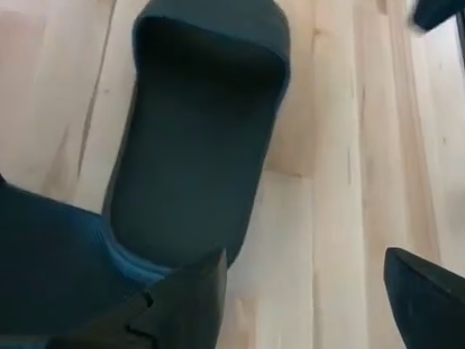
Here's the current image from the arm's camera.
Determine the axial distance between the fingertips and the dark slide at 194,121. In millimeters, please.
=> ~158 millimetres.
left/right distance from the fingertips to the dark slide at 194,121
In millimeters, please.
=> Left by 65 millimetres.
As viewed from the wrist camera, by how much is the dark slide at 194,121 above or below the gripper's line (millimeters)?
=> Up by 20 millimetres.
